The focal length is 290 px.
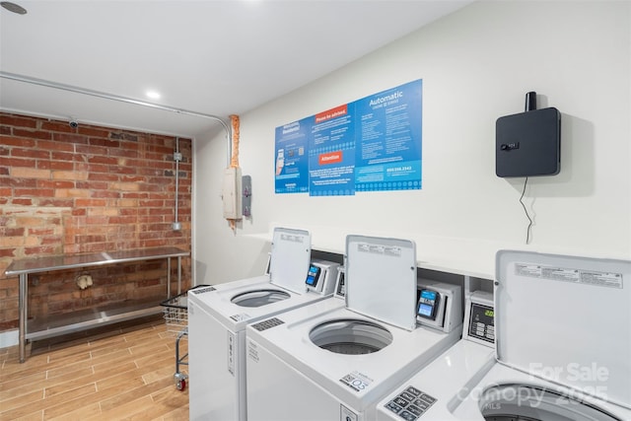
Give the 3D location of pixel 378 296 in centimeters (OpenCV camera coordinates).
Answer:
(30, 40, 138)

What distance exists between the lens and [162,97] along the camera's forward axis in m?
2.47

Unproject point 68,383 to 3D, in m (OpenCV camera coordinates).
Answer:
(-1.90, 1.33, 2.25)

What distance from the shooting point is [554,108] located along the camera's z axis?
105cm

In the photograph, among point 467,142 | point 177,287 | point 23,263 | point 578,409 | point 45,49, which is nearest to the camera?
point 578,409

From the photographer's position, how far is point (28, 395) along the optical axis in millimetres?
2102

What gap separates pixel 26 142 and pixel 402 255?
367 centimetres

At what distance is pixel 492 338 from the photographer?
3.60 feet

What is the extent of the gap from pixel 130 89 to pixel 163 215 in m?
1.78

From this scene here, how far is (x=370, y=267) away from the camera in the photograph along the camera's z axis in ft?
4.70

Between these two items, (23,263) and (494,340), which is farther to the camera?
(23,263)

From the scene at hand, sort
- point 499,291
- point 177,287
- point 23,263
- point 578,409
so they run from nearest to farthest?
point 578,409, point 499,291, point 23,263, point 177,287

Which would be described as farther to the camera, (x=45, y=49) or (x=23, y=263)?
(x=23, y=263)

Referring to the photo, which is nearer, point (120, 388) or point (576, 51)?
point (576, 51)

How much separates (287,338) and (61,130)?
11.2 feet

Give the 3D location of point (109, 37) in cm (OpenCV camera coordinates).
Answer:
(-111, -93, 159)

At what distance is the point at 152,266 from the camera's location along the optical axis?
3.62 metres

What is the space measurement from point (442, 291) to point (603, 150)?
75 cm

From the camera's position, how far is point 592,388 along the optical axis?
0.85 meters

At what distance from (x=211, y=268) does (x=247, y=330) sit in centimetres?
238

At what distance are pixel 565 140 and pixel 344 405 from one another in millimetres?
1195

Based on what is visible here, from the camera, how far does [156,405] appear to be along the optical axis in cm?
201

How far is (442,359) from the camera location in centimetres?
102
